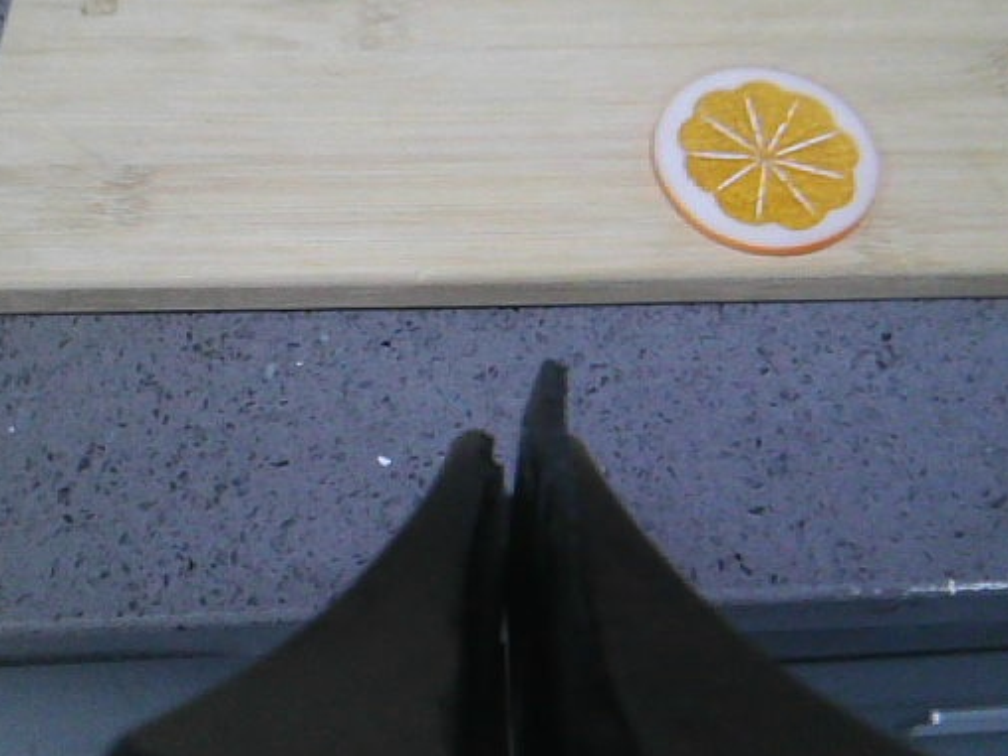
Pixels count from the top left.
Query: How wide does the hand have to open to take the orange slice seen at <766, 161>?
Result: 5.8 cm
